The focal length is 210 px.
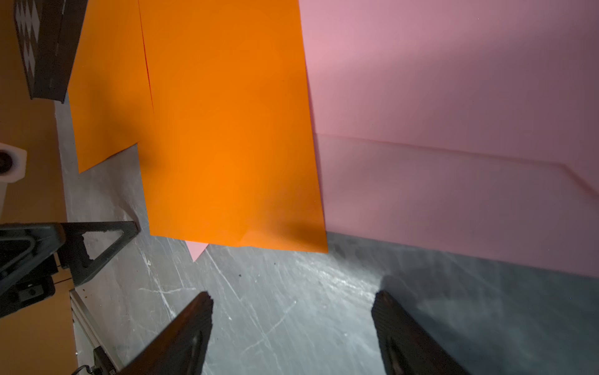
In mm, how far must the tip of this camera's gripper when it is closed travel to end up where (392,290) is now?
45

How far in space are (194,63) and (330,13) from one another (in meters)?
0.111

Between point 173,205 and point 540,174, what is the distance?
9.11 inches

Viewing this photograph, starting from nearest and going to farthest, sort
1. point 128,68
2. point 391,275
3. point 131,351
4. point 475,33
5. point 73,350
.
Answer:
point 475,33 < point 391,275 < point 128,68 < point 131,351 < point 73,350

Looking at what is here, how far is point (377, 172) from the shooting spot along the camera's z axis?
95 mm

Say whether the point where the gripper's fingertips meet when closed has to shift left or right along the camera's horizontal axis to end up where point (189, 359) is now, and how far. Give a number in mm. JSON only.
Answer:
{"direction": "left", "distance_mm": 40}

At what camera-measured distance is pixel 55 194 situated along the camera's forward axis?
471 mm

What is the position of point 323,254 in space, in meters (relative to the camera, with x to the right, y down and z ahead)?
(0.016, 0.036, 0.114)

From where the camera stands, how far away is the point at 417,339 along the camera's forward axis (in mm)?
66

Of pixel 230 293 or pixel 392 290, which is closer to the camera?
pixel 392 290

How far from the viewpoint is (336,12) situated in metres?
0.098

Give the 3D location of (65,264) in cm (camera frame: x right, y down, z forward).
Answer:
(-24.4, 8.1, 22.5)

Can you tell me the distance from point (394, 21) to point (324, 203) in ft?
0.262

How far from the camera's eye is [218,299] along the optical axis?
0.171 meters

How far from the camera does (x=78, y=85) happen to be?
0.326 metres

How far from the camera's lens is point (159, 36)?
183mm

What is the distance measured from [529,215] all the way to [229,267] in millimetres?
162

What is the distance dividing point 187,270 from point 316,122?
17.3 cm

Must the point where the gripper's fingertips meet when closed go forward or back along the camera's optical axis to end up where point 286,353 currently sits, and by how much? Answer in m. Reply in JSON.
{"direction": "forward", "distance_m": 0.039}

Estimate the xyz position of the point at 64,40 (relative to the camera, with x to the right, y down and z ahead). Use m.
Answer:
(-0.325, -0.188, 0.296)

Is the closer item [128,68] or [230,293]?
[230,293]

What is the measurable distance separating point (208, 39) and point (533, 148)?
180mm

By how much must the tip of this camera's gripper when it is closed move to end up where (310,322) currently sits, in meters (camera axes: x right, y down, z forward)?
(0.009, 0.025, 0.027)

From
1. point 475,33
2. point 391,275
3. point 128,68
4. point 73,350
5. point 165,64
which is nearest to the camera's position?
point 475,33

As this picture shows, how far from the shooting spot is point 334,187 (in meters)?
0.107

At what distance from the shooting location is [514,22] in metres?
0.068

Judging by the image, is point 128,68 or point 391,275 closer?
point 391,275
